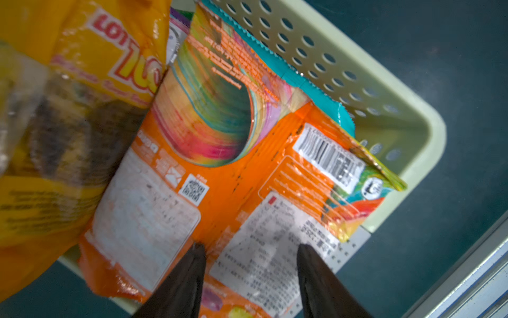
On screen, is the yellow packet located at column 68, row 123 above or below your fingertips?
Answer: above
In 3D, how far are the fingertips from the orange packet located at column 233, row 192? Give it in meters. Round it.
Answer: about 0.03 m
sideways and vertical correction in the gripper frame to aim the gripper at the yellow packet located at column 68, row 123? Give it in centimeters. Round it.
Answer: 9 cm to the left, then 6 cm up
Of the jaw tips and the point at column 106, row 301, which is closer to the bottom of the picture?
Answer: the point at column 106, row 301
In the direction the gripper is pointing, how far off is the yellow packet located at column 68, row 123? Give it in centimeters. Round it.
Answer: about 2 cm
